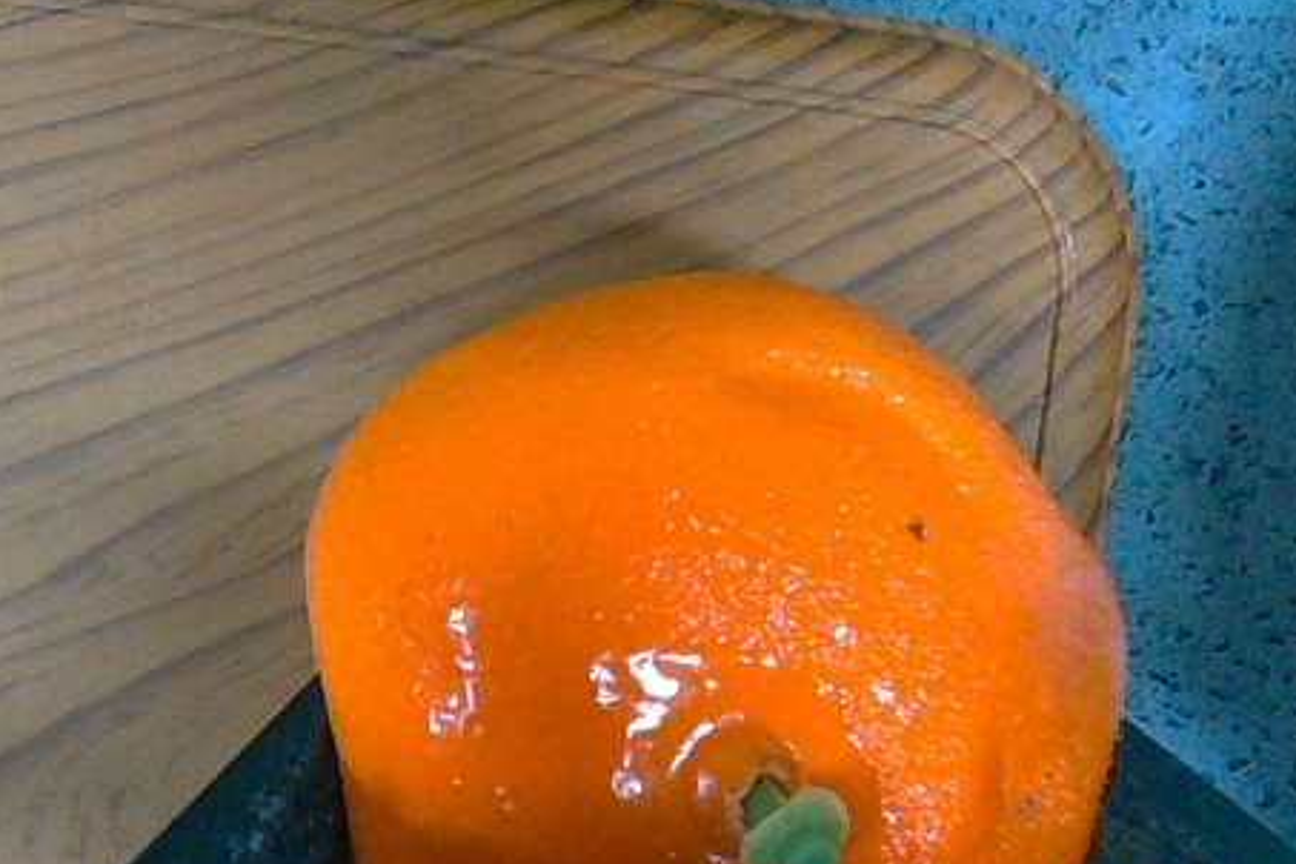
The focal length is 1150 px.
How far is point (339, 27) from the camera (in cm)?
13.1
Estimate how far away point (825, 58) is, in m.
0.135
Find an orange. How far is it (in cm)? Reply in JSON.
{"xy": [682, 556], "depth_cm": 7.7}
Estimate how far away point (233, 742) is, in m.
0.135
